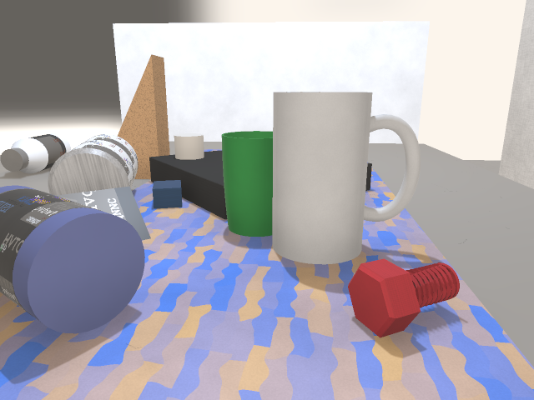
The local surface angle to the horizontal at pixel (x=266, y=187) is 88 deg.
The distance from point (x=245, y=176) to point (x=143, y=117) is 258 mm.
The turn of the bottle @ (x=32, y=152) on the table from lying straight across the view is 88 deg.
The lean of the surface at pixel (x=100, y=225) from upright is 0 deg.
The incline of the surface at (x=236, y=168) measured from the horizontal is 89 deg.
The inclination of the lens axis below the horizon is 15 deg.
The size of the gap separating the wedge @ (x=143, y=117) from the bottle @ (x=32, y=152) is 91 mm.
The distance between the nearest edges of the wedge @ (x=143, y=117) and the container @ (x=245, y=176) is 201 mm.
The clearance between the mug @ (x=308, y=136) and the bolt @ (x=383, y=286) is 55 mm.
